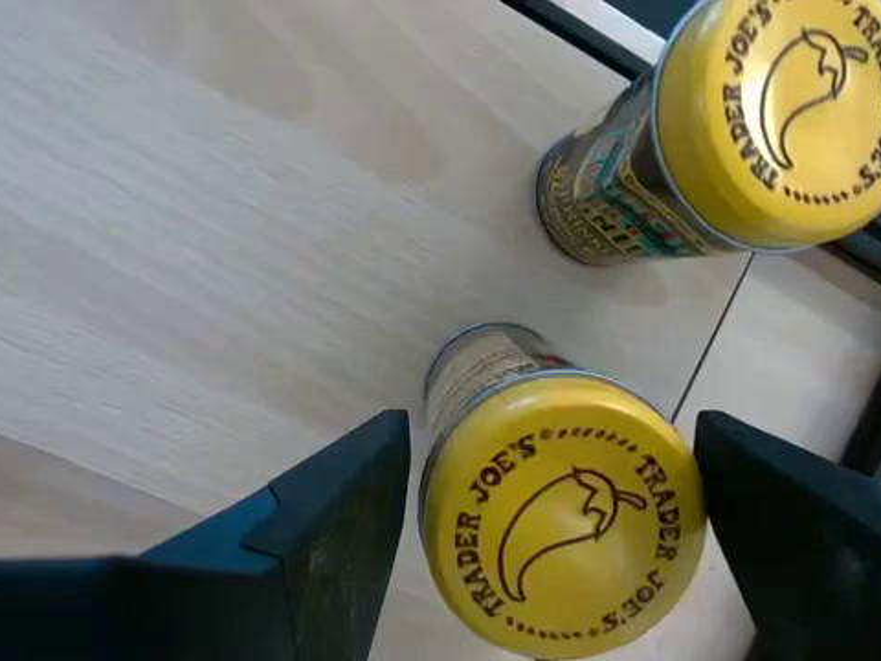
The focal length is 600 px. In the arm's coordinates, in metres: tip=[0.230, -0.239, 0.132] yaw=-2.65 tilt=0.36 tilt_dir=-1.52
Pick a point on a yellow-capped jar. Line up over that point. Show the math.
Yellow-capped jar: at (562, 524)
Going straight down, the gripper lands at: (553, 435)
Error right in the picture ≈ -0.003 m
Error up in the picture ≈ -0.008 m
Picture right, in the arm's axes = (cos(yaw), sin(yaw)) = (cos(-2.65), sin(-2.65)) = (-0.882, -0.472)
Picture up, in the arm's axes = (-sin(yaw), cos(yaw)) = (0.472, -0.882)
Move = error right × picture right + error up × picture up = -0.003 × (-0.882, -0.472) + (-0.008) × (0.472, -0.882) = (-0.001, 0.008) m
Goal = tip + move = (0.230, -0.239) + (-0.001, 0.008) = (0.229, -0.231) m
Length of the move = √((-0.001)² + 0.008²) = 0.008 m
Lined up to begin with (within 0.02 m)? 0.008 < 0.02, so yes
